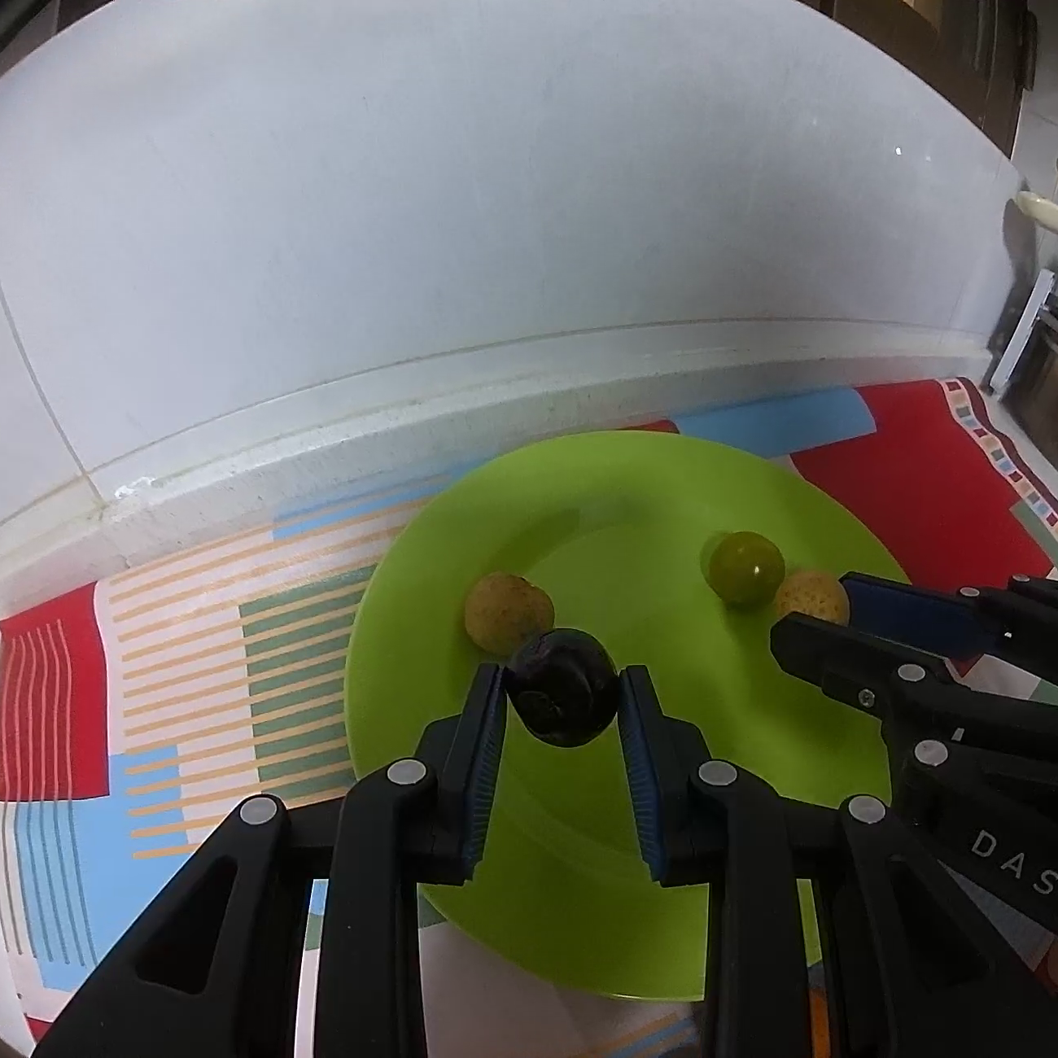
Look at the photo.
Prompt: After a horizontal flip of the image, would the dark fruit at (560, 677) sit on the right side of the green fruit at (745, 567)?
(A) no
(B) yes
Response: B

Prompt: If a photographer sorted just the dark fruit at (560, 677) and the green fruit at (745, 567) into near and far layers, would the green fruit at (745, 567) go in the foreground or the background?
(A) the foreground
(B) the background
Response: B

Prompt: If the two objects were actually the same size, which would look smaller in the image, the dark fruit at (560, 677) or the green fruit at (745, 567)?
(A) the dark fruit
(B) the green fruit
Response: B

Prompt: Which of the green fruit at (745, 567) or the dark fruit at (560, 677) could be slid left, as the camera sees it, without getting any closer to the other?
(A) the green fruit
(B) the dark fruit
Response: B

